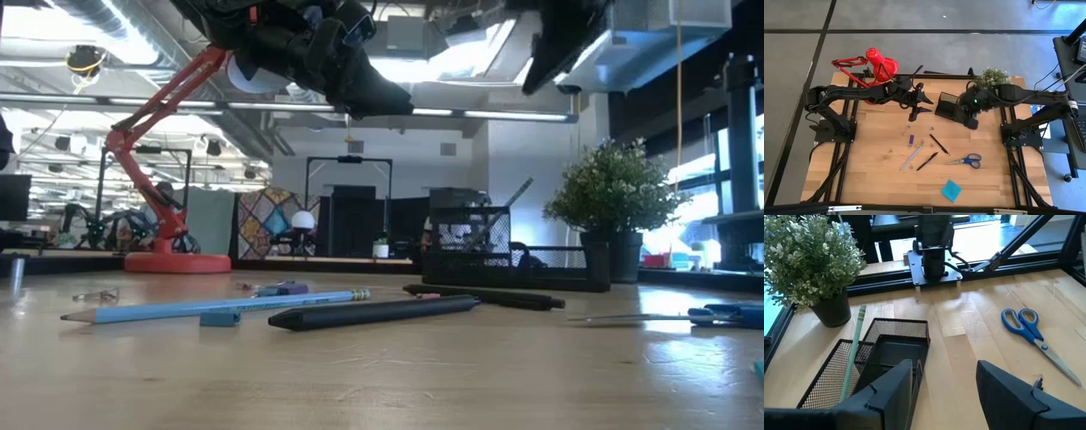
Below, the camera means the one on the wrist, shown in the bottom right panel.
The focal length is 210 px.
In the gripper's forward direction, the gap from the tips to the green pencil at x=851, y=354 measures 14.6 centimetres.
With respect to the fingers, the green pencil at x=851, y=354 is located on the left.
